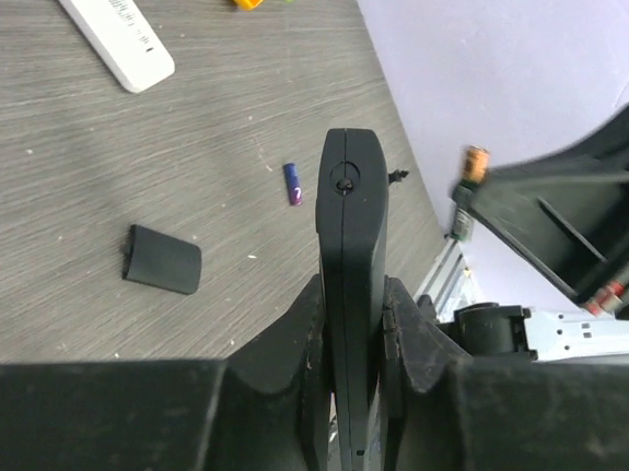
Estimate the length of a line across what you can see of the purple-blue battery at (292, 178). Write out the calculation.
Real size ≈ 4.4 cm
Endpoints: (289, 162), (297, 205)
Size in the image = sqrt((297 - 289)^2 + (205 - 162)^2) = 44 px
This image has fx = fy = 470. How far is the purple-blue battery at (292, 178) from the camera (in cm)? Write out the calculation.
Depth = focal length * real size / size in the image = 470 * 4.4 / 44 = 47.0 cm
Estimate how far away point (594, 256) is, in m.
0.23
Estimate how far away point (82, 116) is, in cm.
30.6
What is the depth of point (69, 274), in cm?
27.6
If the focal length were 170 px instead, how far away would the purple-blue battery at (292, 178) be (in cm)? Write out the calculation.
Depth = focal length * real size / size in the image = 170 * 4.4 / 44 = 17.0 cm
